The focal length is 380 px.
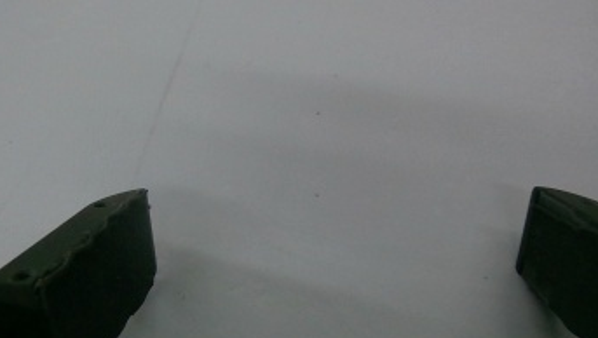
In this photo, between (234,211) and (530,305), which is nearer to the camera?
(530,305)

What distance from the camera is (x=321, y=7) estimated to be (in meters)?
0.166

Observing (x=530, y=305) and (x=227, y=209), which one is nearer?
(x=530, y=305)

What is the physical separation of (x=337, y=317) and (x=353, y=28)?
0.375 feet

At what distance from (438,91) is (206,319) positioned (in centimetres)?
11.2

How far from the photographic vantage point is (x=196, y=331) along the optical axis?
108 mm

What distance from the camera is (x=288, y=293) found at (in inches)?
4.37

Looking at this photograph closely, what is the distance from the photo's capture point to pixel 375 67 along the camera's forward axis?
148 mm

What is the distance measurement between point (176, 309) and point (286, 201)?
47 mm

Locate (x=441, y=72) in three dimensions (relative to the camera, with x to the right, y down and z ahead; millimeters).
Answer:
(55, -37, 145)

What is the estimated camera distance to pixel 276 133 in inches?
5.42

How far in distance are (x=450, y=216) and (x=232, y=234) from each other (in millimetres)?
69

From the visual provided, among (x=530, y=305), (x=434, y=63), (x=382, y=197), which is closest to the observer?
(x=530, y=305)

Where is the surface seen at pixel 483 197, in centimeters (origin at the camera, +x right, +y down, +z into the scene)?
(5.9, 0.9, 12.0)

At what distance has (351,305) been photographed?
0.108 metres

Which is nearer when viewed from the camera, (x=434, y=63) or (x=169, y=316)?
(x=169, y=316)

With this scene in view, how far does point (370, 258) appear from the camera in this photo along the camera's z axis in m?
0.114

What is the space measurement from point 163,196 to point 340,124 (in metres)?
0.067

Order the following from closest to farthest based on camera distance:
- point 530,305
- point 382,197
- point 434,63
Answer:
point 530,305
point 382,197
point 434,63

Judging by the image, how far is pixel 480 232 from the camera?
0.115 metres

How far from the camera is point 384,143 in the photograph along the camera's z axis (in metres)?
0.132

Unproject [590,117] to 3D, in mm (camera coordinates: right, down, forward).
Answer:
(102, -18, 131)
